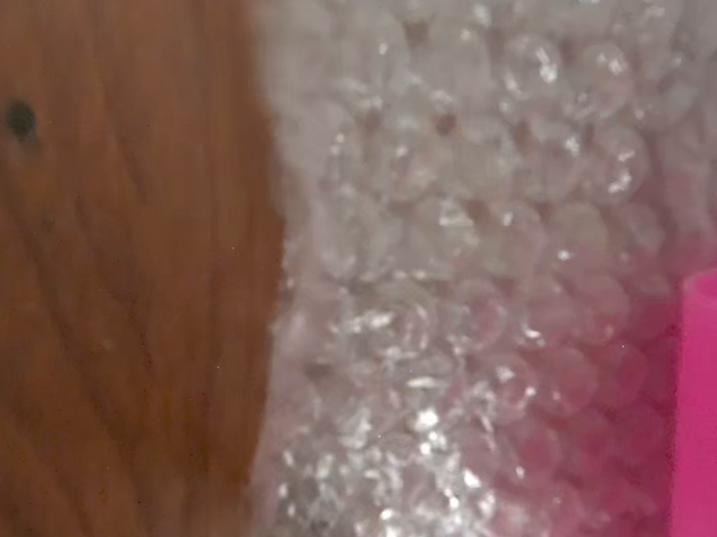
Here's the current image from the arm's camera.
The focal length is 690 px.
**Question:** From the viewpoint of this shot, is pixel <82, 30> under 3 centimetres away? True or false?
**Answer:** false

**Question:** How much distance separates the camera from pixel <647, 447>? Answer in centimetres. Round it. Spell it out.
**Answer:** ten centimetres

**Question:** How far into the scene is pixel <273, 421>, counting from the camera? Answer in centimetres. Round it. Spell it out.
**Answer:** eight centimetres

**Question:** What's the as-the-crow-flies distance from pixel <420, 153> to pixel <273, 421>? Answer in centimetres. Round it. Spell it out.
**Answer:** three centimetres

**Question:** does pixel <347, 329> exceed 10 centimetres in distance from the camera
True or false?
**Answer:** false

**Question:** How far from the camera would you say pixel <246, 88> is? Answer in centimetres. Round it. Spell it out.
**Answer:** seven centimetres

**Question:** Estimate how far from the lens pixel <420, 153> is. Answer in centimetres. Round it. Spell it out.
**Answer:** eight centimetres

